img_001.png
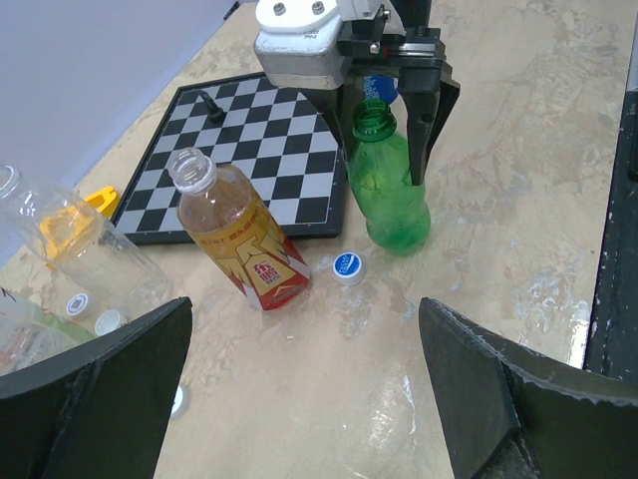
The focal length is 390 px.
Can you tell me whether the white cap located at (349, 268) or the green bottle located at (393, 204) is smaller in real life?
the white cap
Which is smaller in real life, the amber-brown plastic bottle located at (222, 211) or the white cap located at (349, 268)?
the white cap
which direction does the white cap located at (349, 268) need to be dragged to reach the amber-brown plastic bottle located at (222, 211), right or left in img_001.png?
left
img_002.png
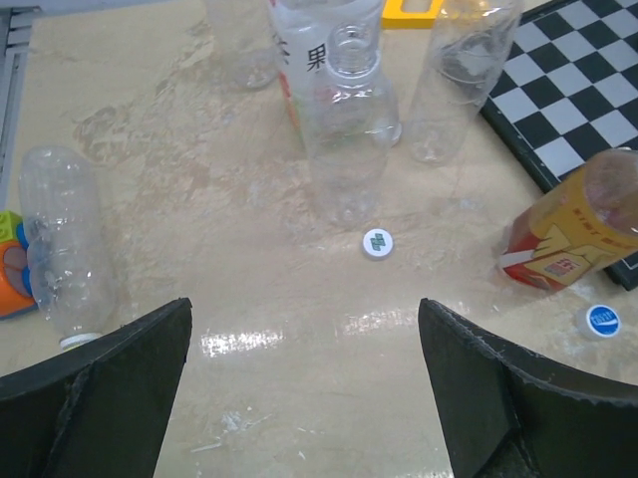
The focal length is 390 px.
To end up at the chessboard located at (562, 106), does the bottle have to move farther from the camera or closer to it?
farther
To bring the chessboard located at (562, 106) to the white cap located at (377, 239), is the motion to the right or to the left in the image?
left
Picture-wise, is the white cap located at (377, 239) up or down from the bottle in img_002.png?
down
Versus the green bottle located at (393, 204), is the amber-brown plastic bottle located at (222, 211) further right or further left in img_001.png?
left
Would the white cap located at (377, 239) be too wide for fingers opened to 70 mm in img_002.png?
no
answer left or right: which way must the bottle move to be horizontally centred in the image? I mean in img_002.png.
left
